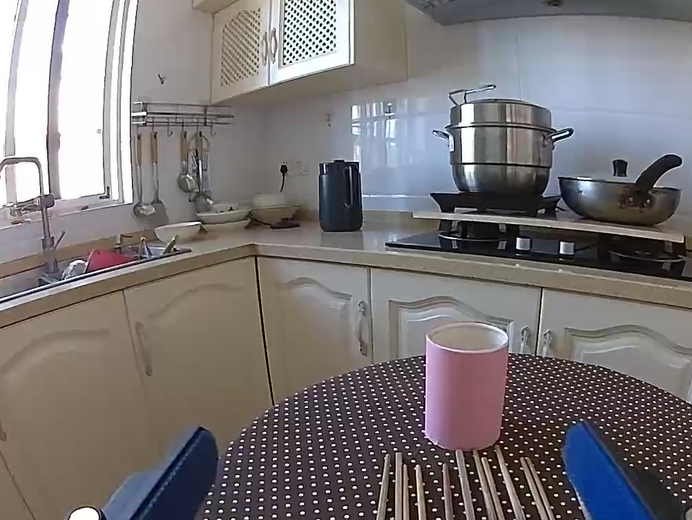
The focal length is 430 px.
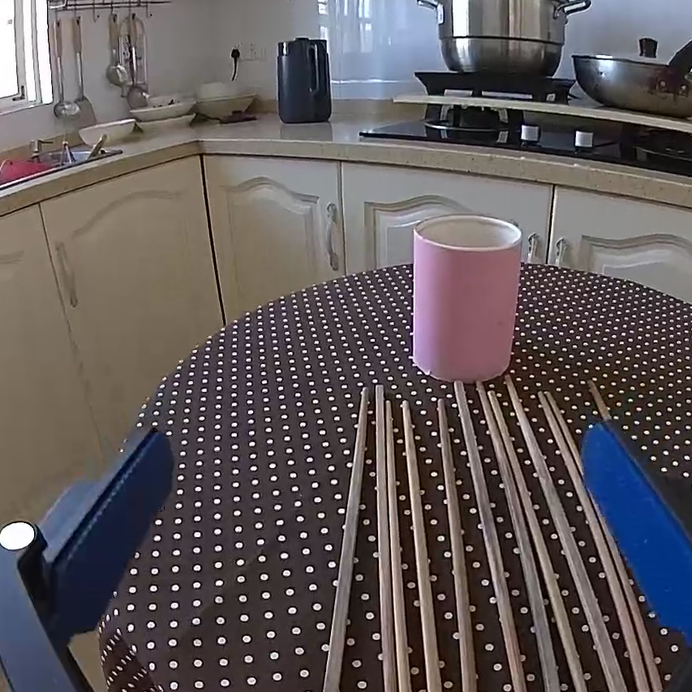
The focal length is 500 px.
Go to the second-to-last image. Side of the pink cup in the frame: right.
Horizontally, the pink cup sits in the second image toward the right.
